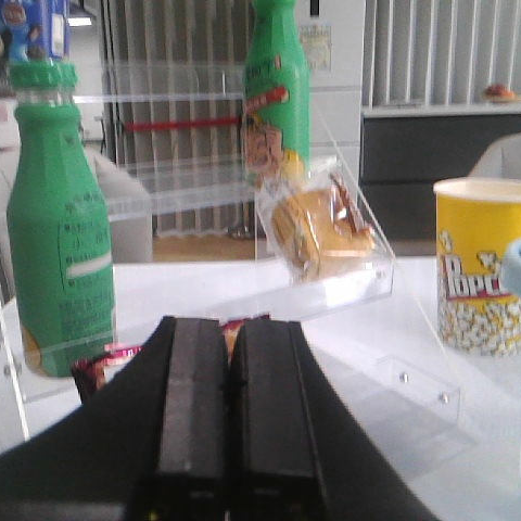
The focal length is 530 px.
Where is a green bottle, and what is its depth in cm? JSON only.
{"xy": [56, 254], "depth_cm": 34.4}
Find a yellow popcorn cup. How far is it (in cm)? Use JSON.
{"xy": [488, 266], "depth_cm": 55.6}
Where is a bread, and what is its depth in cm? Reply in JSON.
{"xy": [319, 229], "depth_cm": 46.2}
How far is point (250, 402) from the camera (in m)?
0.085
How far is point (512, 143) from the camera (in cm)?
159.1
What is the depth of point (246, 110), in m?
0.517
